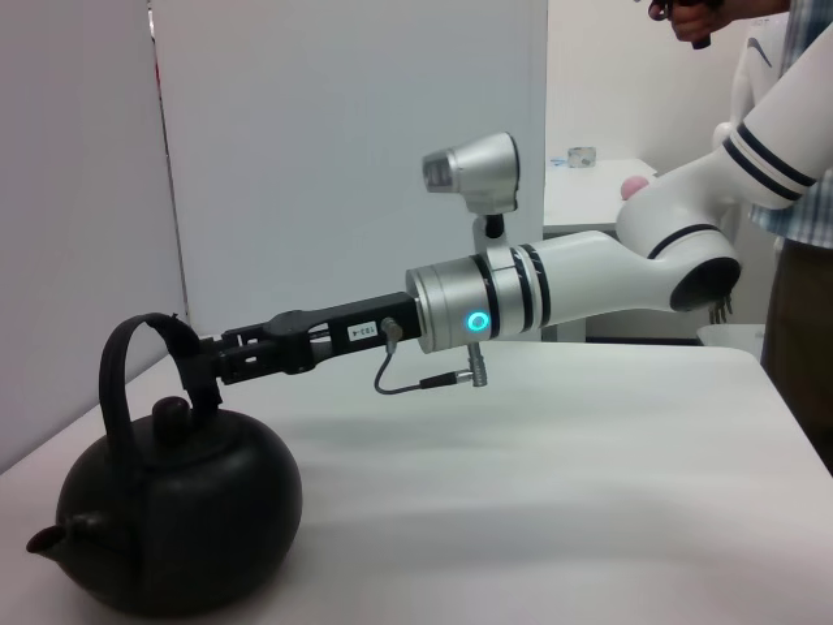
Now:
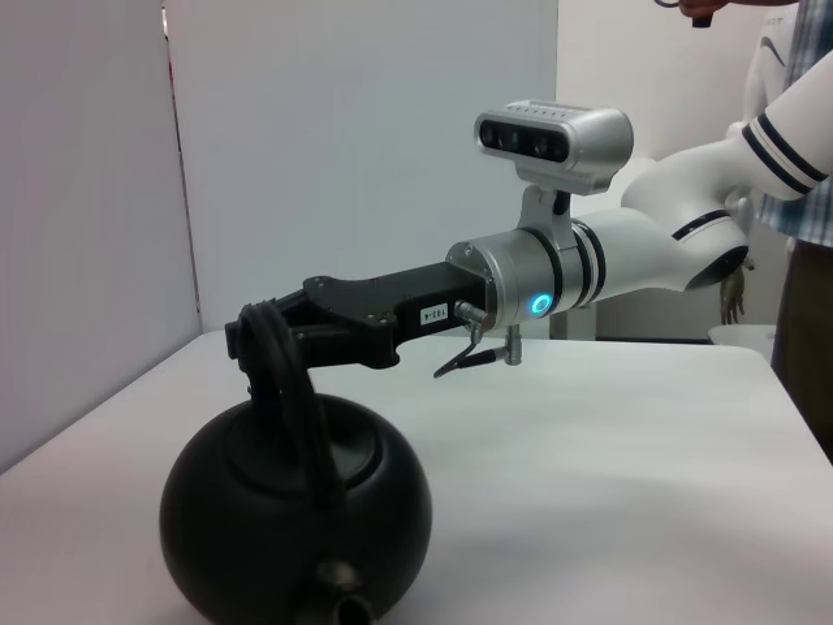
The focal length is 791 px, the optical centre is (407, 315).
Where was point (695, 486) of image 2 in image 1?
[686, 489]
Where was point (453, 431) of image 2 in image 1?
[443, 435]
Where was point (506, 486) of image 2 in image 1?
[497, 490]
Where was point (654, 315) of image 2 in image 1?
[643, 316]
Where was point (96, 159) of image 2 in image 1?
[82, 162]
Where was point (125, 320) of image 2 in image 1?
[112, 325]
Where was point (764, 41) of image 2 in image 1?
[751, 41]
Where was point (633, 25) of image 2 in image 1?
[621, 26]
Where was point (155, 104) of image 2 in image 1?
[142, 107]
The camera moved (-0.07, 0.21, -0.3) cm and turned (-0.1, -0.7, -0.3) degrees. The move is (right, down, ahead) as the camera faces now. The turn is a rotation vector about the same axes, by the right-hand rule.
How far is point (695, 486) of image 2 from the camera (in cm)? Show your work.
In image 1: (686, 489)
Lens distortion: small
With the camera's turn undone = (686, 489) rotated by (0.1, 0.7, 0.3) degrees = (696, 490)
Parallax in y = 490 - 486 = 4 px, too small to triangulate
Estimated depth ≈ 54.1 cm
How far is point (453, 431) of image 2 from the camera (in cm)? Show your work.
In image 1: (443, 435)
Lens distortion: small
With the camera's turn undone = (443, 435) rotated by (0.1, 0.7, 0.3) degrees = (452, 434)
Parallax in y = 434 - 431 = 3 px, too small to triangulate
Estimated depth ≈ 63.9 cm
